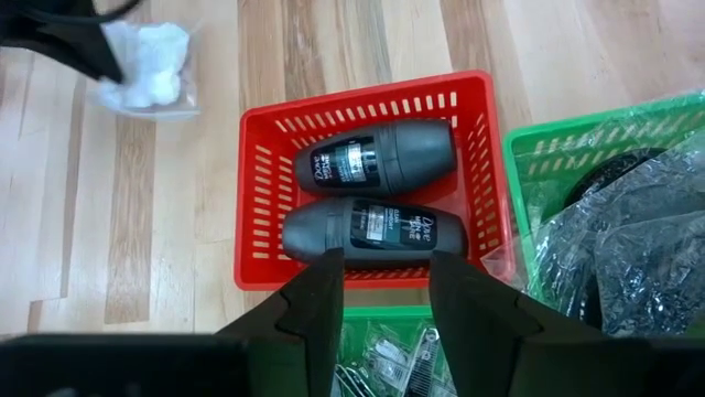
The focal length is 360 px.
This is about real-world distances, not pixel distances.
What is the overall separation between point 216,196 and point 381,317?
17.5 cm

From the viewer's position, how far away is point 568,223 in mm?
140

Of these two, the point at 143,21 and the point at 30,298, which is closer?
the point at 30,298

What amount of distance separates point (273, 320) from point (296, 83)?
258mm

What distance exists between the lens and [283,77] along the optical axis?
11.65 inches

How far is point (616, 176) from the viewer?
0.169 meters

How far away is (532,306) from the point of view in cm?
6.9

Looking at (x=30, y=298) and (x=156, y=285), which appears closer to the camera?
(x=156, y=285)

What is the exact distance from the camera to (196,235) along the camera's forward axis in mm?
288

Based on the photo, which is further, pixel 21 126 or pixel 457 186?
pixel 21 126

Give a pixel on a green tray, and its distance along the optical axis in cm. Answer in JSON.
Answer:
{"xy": [573, 145], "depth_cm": 18.0}

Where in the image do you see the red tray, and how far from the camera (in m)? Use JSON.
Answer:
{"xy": [481, 165], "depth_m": 0.207}

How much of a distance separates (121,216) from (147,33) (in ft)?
0.553

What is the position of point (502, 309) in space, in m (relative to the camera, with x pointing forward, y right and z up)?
(0.067, 0.028, -0.021)

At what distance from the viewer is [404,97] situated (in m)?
0.211

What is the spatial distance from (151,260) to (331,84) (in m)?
0.207

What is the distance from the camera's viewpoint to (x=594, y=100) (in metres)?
0.226

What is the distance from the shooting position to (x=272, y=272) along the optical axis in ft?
0.748

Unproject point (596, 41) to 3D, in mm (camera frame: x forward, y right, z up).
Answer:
(233, 160, 105)
